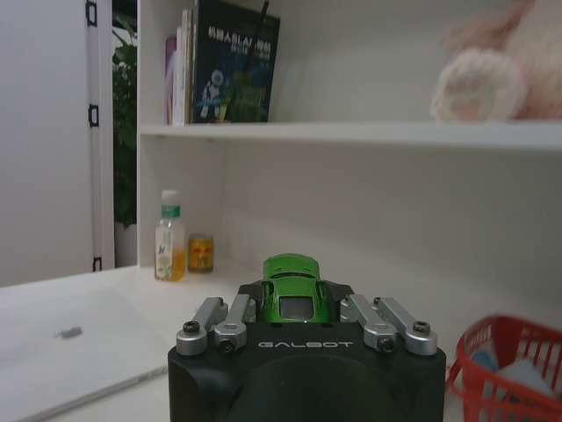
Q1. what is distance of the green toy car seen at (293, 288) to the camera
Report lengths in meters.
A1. 0.19 m

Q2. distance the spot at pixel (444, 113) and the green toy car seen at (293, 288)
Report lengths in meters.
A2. 0.23 m

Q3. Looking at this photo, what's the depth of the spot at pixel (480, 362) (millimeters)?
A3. 421 mm

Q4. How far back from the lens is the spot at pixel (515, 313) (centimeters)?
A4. 47 cm

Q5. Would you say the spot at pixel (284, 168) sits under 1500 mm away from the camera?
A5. yes

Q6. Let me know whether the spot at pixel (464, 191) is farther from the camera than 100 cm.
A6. no

